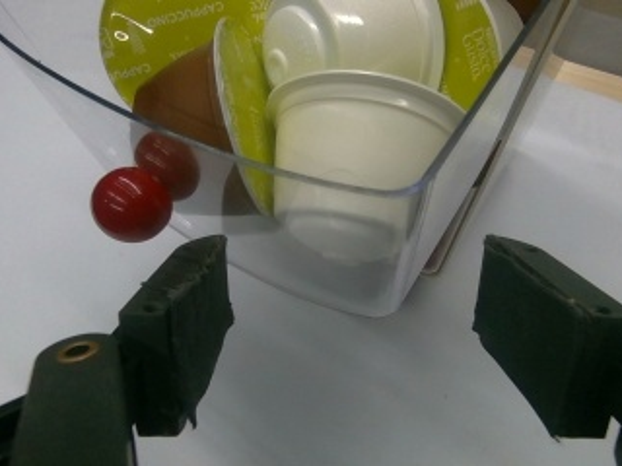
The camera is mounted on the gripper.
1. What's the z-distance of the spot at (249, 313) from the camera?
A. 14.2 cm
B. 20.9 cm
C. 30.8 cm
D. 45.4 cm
B.
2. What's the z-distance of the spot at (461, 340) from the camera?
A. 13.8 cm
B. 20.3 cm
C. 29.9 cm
B.
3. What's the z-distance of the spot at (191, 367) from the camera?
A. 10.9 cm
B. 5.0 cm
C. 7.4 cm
C.
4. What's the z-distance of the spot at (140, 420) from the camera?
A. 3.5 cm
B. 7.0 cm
B.
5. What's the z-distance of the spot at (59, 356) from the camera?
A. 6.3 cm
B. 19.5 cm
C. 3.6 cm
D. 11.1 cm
A.
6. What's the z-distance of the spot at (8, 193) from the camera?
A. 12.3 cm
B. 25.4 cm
B.
